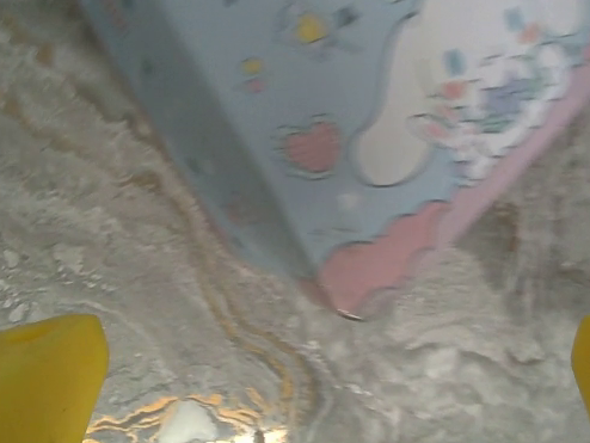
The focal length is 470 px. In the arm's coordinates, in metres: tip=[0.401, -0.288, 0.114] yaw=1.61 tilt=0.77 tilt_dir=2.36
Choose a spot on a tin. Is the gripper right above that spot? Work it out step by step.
Tin: pixel (362, 57)
Where the gripper would land: (188, 272)
Offset right in the picture ≈ 0.019 m
Offset up in the picture ≈ 0.064 m
Picture right, in the arm's axes = (cos(yaw), sin(yaw)) = (cos(1.61), sin(1.61)) = (-0.039, 0.999)
Picture up, in the arm's axes = (-sin(yaw), cos(yaw)) = (-0.999, -0.039)
Move = offset right × picture right + offset up × picture up = 0.019 × (-0.039, 0.999) + 0.064 × (-0.999, -0.039) = (-0.065, 0.016) m
Goal = tip + move = (0.401, -0.288) + (-0.065, 0.016) = (0.336, -0.272) m
Length of the move = √((-0.065)² + 0.016²) = 0.067 m
Lined up (within 0.02 m)? 0.067 ≥ 0.02, so no
